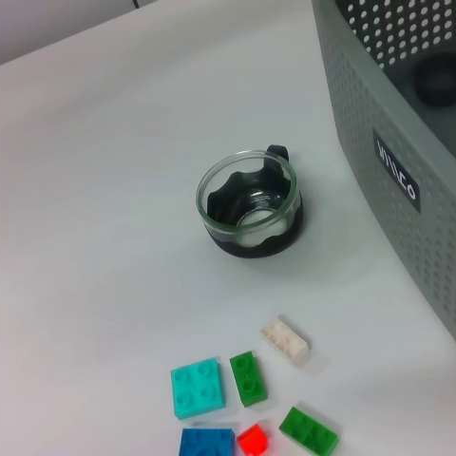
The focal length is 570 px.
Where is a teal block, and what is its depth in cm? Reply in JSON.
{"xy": [196, 382], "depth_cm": 37.6}
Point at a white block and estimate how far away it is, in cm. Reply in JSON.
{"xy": [277, 332], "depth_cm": 38.6}
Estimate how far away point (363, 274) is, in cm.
40.3
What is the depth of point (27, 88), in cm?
64.7
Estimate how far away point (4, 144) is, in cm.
59.4
